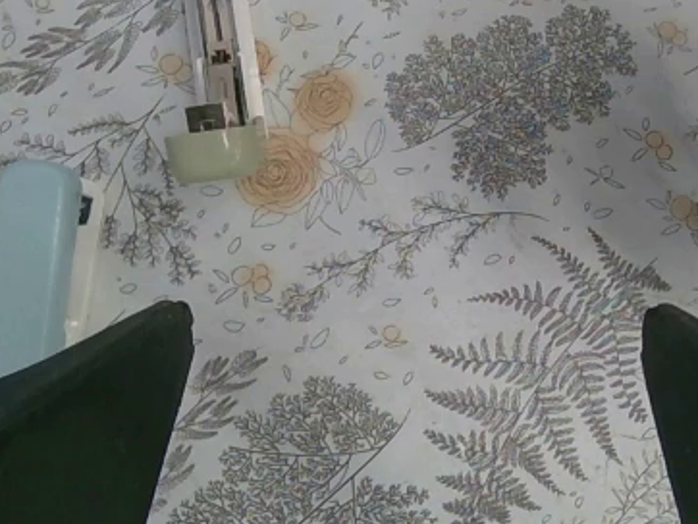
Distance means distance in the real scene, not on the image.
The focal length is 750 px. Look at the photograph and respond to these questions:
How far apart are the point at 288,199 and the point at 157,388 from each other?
0.22 m

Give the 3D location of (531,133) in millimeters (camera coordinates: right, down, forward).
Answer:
(90, -63, 359)

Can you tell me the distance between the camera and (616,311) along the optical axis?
0.35 m

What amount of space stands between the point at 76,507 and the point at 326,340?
0.24 metres

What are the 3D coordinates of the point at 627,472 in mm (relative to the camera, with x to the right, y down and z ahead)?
(128, 97, 336)

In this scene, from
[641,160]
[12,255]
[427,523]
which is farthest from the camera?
[641,160]

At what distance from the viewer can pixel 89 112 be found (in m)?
0.36

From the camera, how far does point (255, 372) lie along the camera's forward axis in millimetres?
341

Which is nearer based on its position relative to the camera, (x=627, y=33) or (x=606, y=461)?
(x=606, y=461)

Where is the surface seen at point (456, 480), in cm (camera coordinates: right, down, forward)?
(4.8, 9.7, 33.5)

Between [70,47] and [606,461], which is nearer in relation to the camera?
[606,461]

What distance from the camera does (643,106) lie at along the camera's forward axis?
1.189 ft

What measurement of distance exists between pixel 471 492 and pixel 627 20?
9.72 inches

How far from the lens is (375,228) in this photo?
1.153ft

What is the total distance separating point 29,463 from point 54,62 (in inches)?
12.02

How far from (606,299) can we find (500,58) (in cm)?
13.0

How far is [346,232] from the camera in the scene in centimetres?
35.1

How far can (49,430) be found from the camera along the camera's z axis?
0.10 metres

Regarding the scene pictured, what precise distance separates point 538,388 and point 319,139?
15.5 centimetres

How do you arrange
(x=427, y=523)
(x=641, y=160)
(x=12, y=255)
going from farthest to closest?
(x=641, y=160), (x=427, y=523), (x=12, y=255)

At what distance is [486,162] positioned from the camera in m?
0.36

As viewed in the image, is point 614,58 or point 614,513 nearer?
point 614,513

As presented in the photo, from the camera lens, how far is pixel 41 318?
0.30 meters
